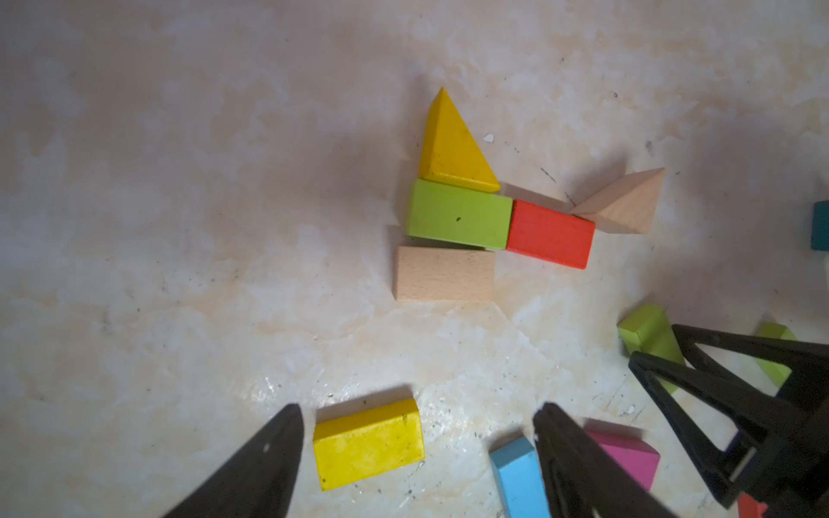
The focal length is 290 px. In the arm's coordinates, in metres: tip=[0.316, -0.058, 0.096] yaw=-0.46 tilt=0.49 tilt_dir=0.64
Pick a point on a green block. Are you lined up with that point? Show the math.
Green block: pixel (457, 214)
Spot straight below the gripper: (385, 340)
Error right in the picture: about 0.039 m
Error up in the picture: about 0.071 m
Picture right, in the arm's axes = (cos(yaw), sin(yaw)) = (cos(-0.46), sin(-0.46)) = (0.896, -0.444)
Picture up, in the arm's axes = (-sin(yaw), cos(yaw)) = (0.444, 0.896)
Move = error right * picture right + error up * picture up = 0.039 * (0.896, -0.444) + 0.071 * (0.444, 0.896) = (0.066, 0.046) m
New position = tip + move = (0.316, -0.058) + (0.066, 0.046) = (0.382, -0.012) m
Distance to move = sqrt(0.066^2 + 0.046^2) = 0.080 m
Lined up (within 0.02 m)? 0.080 >= 0.02, so no
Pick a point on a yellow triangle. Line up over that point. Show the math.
Yellow triangle: pixel (450, 148)
Spot straight below the gripper: (385, 340)
Error right in the picture: about 0.029 m
Error up in the picture: about 0.101 m
Picture right, in the arm's axes = (cos(yaw), sin(yaw)) = (cos(-0.46), sin(-0.46)) = (0.896, -0.444)
Picture up, in the arm's axes = (-sin(yaw), cos(yaw)) = (0.444, 0.896)
Move = error right * picture right + error up * picture up = 0.029 * (0.896, -0.444) + 0.101 * (0.444, 0.896) = (0.071, 0.078) m
New position = tip + move = (0.316, -0.058) + (0.071, 0.078) = (0.387, 0.020) m
Distance to move = sqrt(0.071^2 + 0.078^2) = 0.105 m
Lined up before moving (within 0.02 m)? 0.105 >= 0.02, so no
